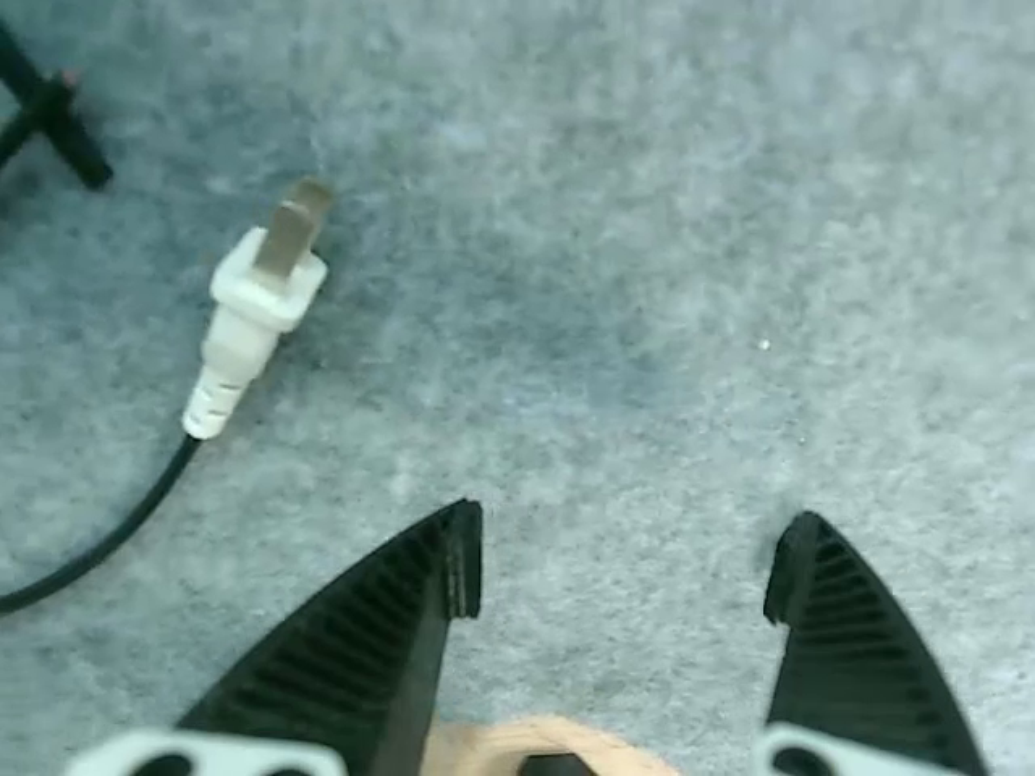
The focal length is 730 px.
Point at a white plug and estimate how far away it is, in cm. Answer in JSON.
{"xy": [267, 282], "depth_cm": 11.5}
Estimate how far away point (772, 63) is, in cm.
11.7
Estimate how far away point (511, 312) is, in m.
0.136
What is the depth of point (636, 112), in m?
0.121
